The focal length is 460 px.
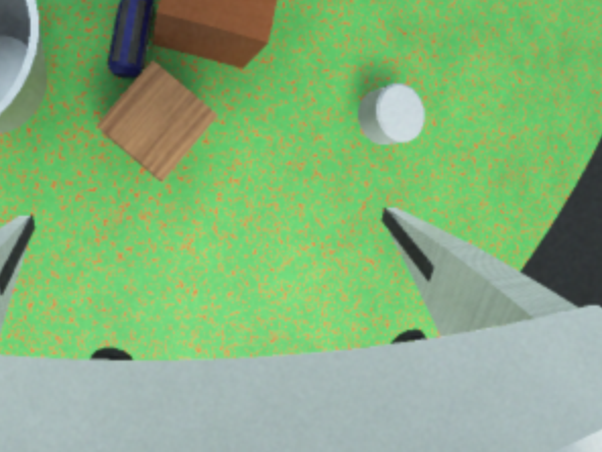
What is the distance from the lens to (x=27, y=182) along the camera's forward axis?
0.200 m

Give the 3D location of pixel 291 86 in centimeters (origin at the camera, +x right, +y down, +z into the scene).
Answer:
(-0.3, -7.4, 24.3)

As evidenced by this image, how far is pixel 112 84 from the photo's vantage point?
0.688ft

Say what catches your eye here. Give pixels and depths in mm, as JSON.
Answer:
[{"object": "screwdriver", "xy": [137, 7], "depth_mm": 194}, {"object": "cylinder", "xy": [391, 115], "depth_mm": 238}, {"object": "cube", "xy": [157, 121], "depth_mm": 185}]

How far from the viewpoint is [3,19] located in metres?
0.166

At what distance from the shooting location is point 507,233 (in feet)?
1.007

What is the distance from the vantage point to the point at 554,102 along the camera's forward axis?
31.8 cm

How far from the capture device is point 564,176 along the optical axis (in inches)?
12.85

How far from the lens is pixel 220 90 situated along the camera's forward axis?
22.9 cm

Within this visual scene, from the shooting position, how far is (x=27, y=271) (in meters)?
0.204

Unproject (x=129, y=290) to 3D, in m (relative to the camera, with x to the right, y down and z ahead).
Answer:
(-0.086, 0.034, 0.223)
